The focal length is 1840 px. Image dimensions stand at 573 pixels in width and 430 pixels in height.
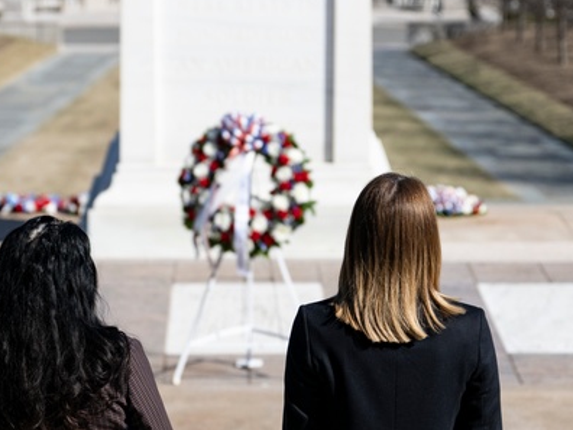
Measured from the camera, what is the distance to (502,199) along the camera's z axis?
27.2m

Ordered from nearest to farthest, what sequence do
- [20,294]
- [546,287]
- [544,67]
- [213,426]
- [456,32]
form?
[20,294] → [213,426] → [546,287] → [544,67] → [456,32]

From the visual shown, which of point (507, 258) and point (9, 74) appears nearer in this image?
point (507, 258)

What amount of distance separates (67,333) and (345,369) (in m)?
0.67

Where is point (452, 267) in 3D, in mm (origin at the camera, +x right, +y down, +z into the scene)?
(1177, 370, 13138)

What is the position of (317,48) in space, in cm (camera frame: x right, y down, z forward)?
(23, -125, 1387)

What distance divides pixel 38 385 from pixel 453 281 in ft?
29.4

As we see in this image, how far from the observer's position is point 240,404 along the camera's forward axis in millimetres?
9928

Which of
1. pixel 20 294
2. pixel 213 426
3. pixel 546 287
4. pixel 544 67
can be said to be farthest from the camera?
pixel 544 67

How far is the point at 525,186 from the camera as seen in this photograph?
30.2 metres

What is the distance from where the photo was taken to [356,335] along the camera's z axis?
4.25 meters

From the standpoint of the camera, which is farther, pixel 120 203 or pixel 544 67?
pixel 544 67

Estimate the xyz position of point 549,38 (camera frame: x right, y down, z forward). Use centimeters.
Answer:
(812, -546, 5705)

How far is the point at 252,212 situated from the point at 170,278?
2590 mm

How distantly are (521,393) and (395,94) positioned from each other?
3501 centimetres

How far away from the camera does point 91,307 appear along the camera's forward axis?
4024 mm

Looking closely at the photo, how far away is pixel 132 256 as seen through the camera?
526 inches

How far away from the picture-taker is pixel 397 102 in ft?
140

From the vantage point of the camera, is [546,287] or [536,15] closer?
[546,287]

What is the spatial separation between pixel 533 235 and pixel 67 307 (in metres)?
10.5

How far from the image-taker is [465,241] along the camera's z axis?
13.9 metres

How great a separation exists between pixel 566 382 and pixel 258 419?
190 cm

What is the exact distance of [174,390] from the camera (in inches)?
401
